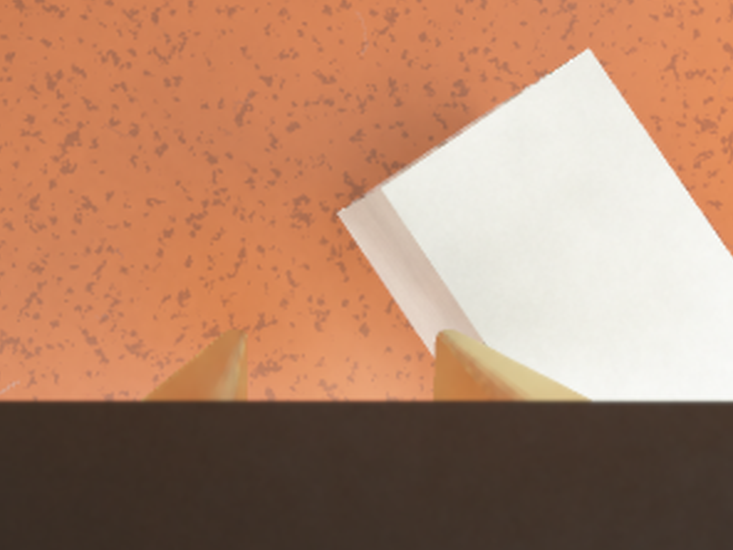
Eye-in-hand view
Tell me how far into the scene the block at (573, 253) sits, measured from the camera. Along the camera's viewing axis, the block at (573, 253) is 6.3in out.
What distance is the point at (672, 196) from the camera at? The photo places the point at (672, 196) at a depth of 6.4in.
I'm wondering how far the point at (23, 70) is from the block at (573, 253). The Euclidean distance from the block at (573, 253) to the point at (23, 70) measures 5.9in.
What's the 3D distance the point at (313, 33) to the point at (672, 196)? From the point at (313, 33) to the point at (672, 196) it is 4.2in.
